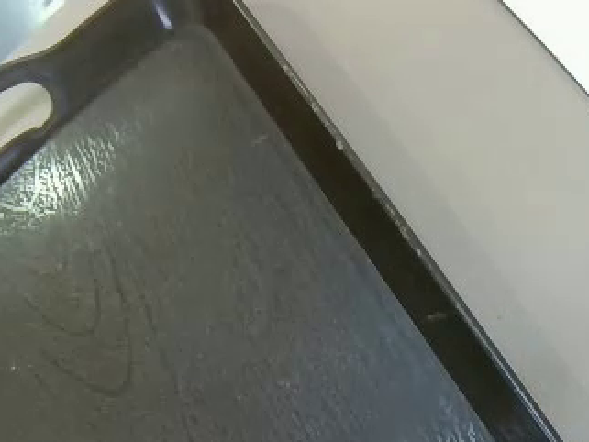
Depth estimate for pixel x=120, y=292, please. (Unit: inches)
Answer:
Maybe 11.1 inches.
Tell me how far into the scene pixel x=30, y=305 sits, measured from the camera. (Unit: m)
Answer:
That's 0.298 meters.
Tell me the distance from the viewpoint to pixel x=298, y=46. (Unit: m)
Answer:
Roughly 0.292 meters.
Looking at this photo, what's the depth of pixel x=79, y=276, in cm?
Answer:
I'd estimate 29.2 centimeters.
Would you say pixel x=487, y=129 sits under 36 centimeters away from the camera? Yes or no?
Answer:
Yes
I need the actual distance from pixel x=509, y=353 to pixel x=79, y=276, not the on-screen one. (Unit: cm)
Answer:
About 18.9 centimeters.
